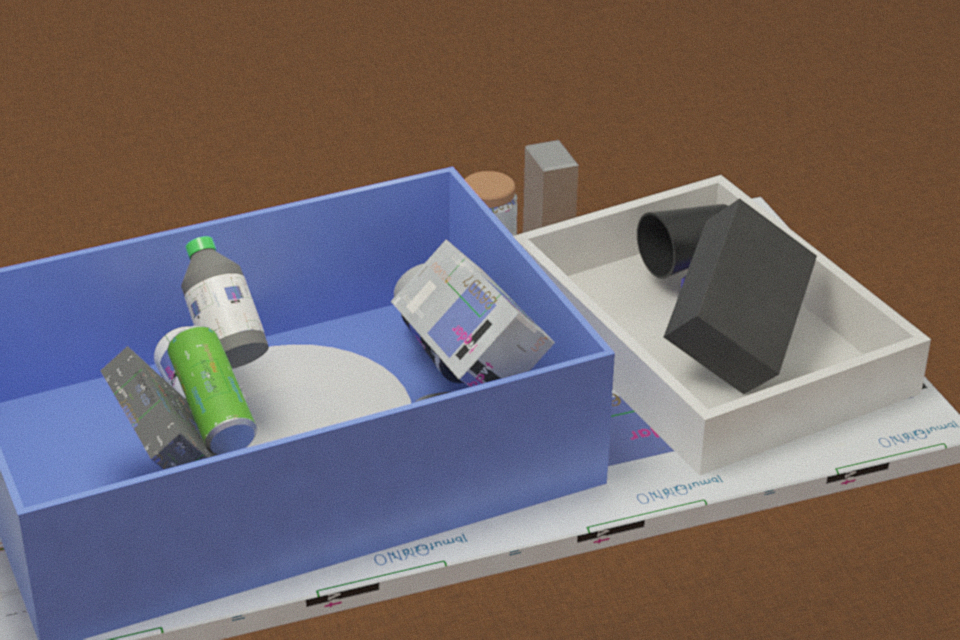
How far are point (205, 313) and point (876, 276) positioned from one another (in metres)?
2.333

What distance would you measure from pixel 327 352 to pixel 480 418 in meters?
0.332

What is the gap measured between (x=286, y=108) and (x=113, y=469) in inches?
105.35

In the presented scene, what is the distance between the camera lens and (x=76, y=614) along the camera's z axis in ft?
5.750

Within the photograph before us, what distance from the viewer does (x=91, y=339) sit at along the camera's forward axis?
207.2cm

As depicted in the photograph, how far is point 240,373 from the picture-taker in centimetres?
209.1

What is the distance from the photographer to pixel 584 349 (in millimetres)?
1919

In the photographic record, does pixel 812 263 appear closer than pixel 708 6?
Yes

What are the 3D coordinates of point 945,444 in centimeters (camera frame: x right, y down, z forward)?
(50.4, 13.5, 202.5)

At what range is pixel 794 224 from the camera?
4.146 metres

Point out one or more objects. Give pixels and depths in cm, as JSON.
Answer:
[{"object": "cup", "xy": [672, 237], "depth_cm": 218.5}, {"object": "can", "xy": [211, 390], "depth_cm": 181.8}]

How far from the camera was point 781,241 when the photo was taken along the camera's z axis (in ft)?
6.956

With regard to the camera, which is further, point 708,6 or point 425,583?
point 708,6

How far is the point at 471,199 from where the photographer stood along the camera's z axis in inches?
83.24

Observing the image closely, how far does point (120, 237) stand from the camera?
4.080 meters

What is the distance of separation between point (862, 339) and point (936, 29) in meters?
3.007

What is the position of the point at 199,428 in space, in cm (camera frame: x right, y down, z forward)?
(-27.2, 10.5, 181.4)

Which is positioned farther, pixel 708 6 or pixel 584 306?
pixel 708 6
